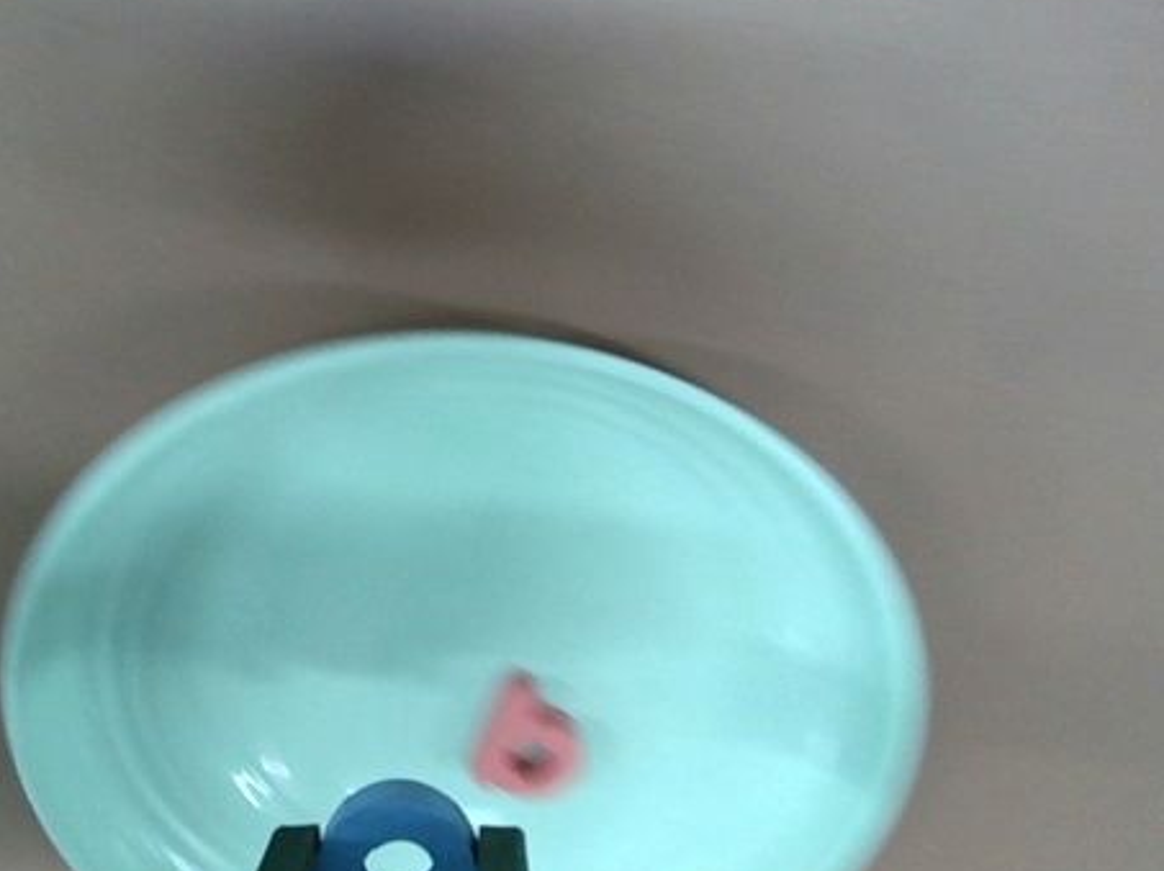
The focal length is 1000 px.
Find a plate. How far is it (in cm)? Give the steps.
Location: (276, 610)
Edge pixels: (13, 600), (925, 701)
Apparent span = √((925 - 13)² + (701 - 600)²) = 918 px
Actual span ≈ 18.9 cm
Distance = focal length · actual span / apparent span = 1000 · 18.9 / 918 = 20.6 cm
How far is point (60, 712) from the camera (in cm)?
21.9
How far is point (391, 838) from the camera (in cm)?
14.3
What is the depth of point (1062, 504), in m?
0.218
